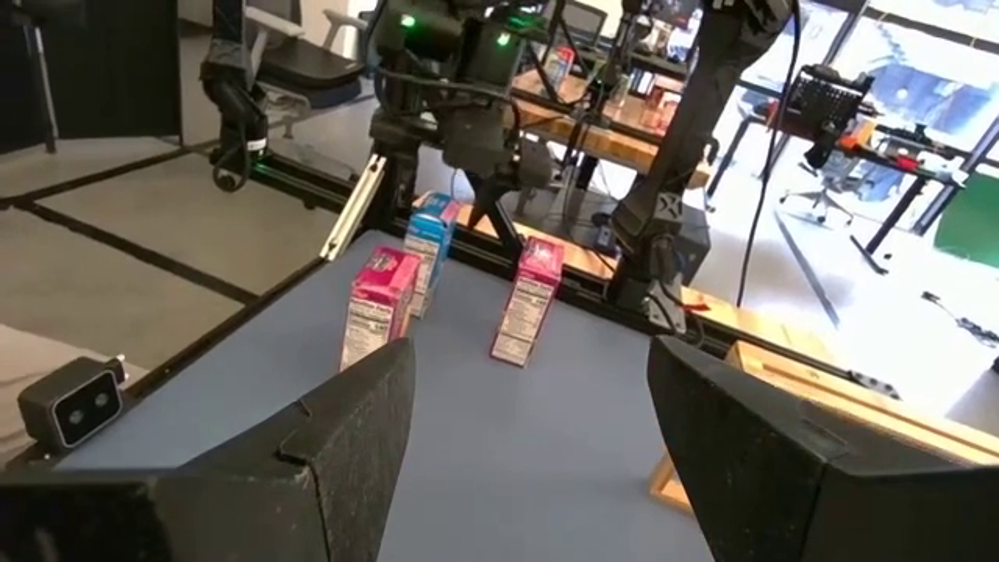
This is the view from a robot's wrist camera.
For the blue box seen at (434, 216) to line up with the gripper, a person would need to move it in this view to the right.
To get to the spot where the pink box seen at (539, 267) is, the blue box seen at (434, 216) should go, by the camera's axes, 10.5cm right, 5.3cm down and 2.7cm back.
